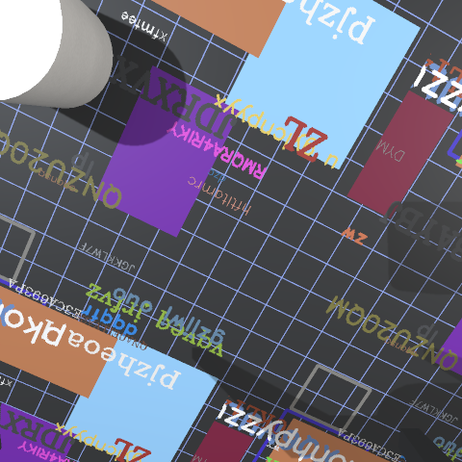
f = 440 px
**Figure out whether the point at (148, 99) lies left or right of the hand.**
left

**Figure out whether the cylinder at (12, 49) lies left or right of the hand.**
left

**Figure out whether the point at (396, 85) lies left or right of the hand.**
right

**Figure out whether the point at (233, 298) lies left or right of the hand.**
right

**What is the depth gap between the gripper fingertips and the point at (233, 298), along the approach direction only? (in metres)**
around 0.088 metres

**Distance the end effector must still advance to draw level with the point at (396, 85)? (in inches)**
around 3.4 inches

